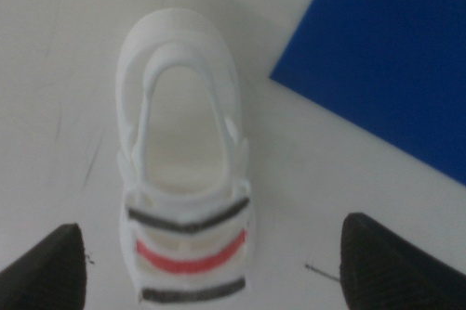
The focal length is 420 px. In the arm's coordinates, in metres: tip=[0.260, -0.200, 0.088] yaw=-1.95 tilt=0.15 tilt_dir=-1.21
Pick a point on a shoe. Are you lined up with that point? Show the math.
Shoe: at (187, 216)
Going straight down, the gripper lands at: (201, 174)
Gap right in the picture ≈ -0.007 m
Gap up in the picture ≈ -0.012 m
Picture right, in the arm's axes = (cos(yaw), sin(yaw)) = (cos(-1.95), sin(-1.95)) = (-0.370, -0.929)
Picture up, in the arm's axes = (-sin(yaw), cos(yaw)) = (0.929, -0.370)
Move = gap right × picture right + gap up × picture up = -0.007 × (-0.370, -0.929) + (-0.012) × (0.929, -0.370) = (-0.009, 0.011) m
Goal = tip + move = (0.260, -0.200) + (-0.009, 0.011) = (0.251, -0.189) m
Distance to move = √((-0.009)² + 0.011²) = 0.014 m
Lined up (within 0.02 m)? 0.014 < 0.02, so yes
